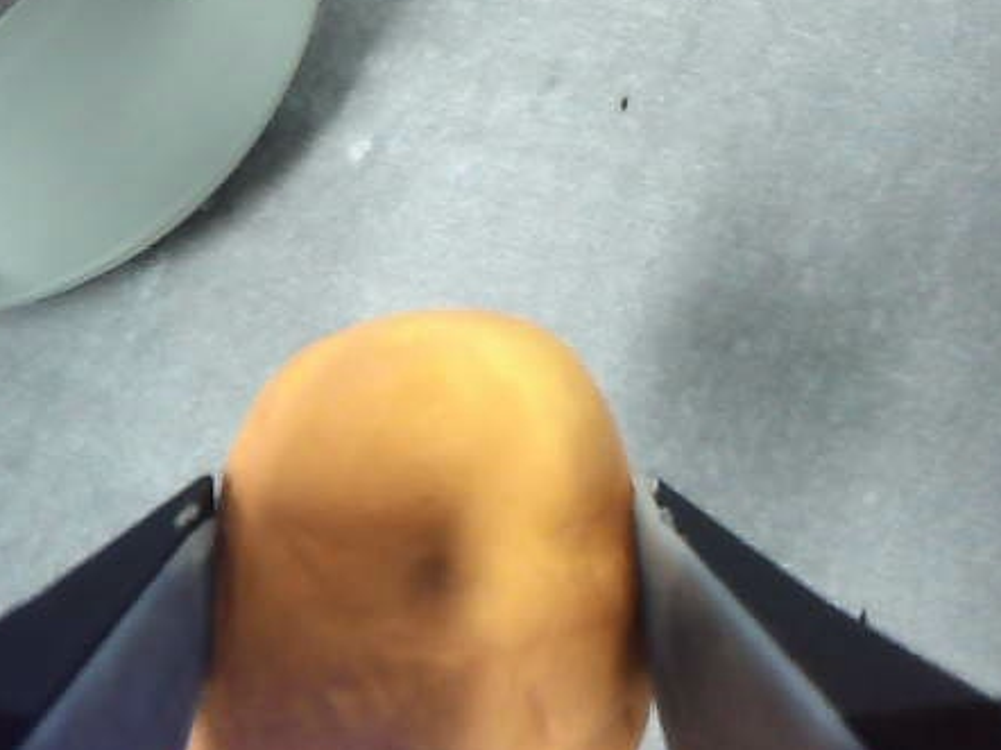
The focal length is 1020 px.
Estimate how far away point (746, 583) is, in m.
0.101
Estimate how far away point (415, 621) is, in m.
0.107
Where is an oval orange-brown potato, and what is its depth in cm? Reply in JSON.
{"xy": [426, 565], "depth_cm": 10.8}
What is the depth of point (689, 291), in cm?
30.8
